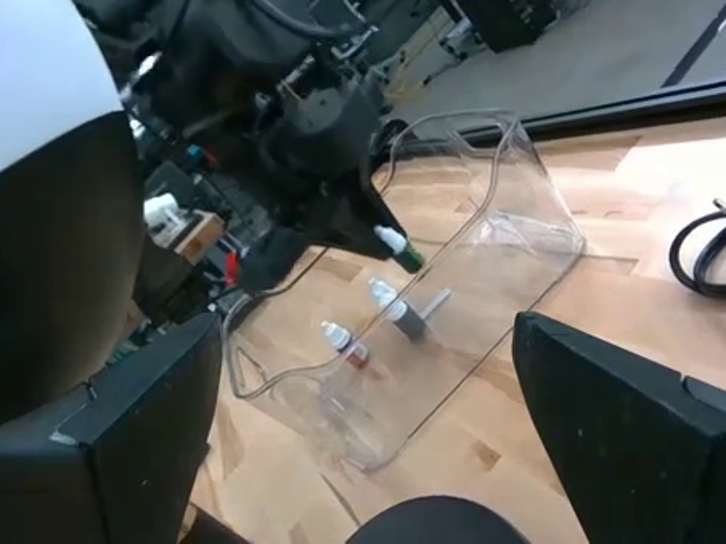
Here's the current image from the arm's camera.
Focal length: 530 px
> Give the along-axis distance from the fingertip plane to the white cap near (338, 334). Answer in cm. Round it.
Around 30 cm
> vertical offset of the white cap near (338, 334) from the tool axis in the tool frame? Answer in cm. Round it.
17 cm down
